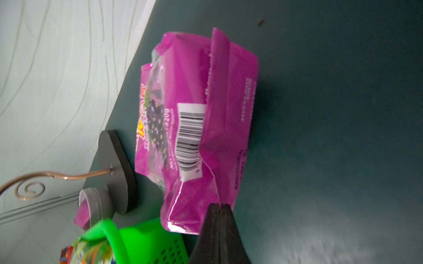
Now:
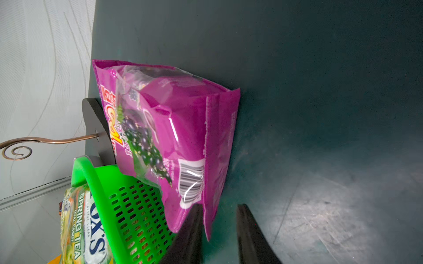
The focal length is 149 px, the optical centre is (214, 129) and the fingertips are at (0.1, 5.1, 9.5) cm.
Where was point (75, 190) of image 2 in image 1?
[90, 252]
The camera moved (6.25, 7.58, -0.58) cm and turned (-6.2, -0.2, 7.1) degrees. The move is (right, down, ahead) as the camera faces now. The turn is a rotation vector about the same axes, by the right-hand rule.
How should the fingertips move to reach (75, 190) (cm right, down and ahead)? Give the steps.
Same point in image 1: (90, 252)
Lens distortion: small
Corrected for the turn = (90, 252) rotated by (6.2, 0.2, -7.1) degrees = (115, 239)
Shift in y = 239 - 190 = 49 px
Pixels from centre = 239 - 129 = 110 px
Depth = (focal length * move down - pixels from centre * move ahead) / shift = (149 * 7.58 - 110 * (-0.58)) / 49 = (1129.42 - (-63.8)) / 49 = 1193.22 / 49 = 24.4 cm
Right of the camera: about -23.0 cm
Down from the camera: about 9.5 cm
From the fingertips = (right, down, depth) - fingertips = (-23.0, 9.5, 24.4) - (0.1, 5.1, 9.5) = (-23.1, 4.4, 14.9) cm
Between the fingers? no
